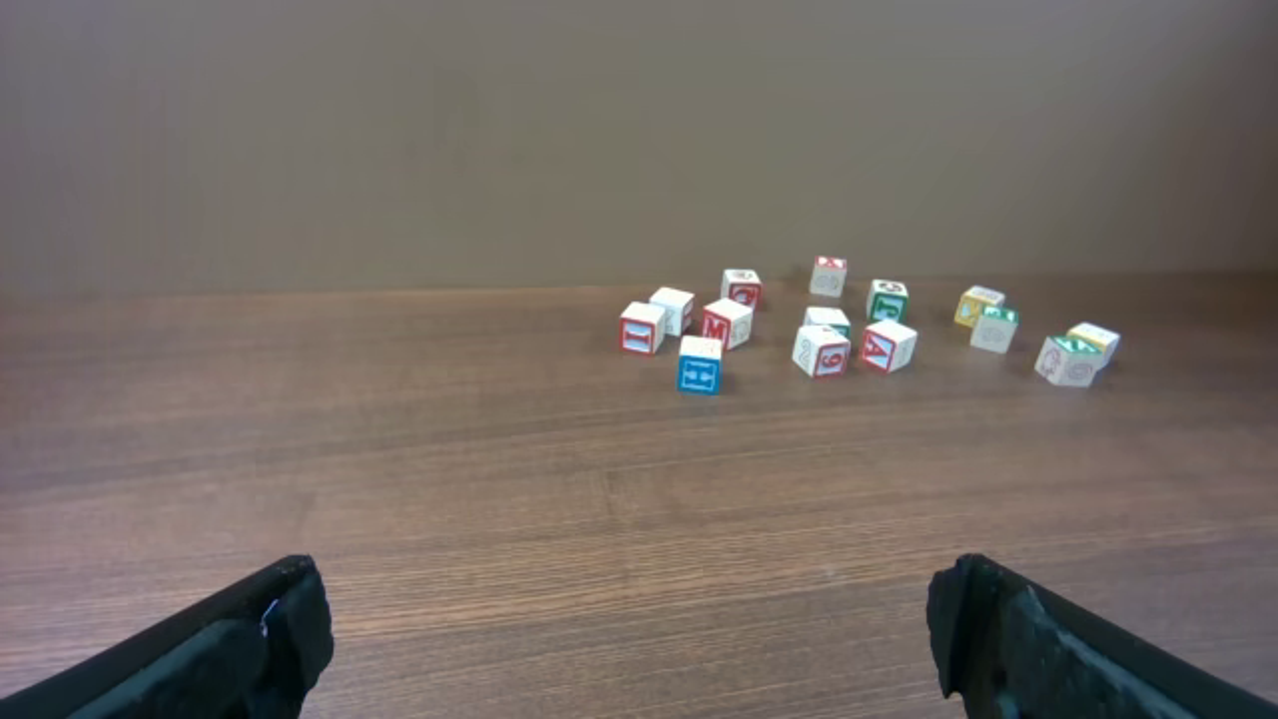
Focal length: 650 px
To pick up the dog cube at (889, 338), how wide is it across in mm? A rough figure will do. Number only.
Answer:
38
Please tell me the depth of the blue-printed cube at (699, 348) as seen from the camera. I need it in mm. A rough figure will do. Number only.
Answer:
468
Can you estimate how far the dog cube at (889, 338) is from the blue-printed cube at (699, 348) in mm? A rough figure will do. Number only.
Answer:
156
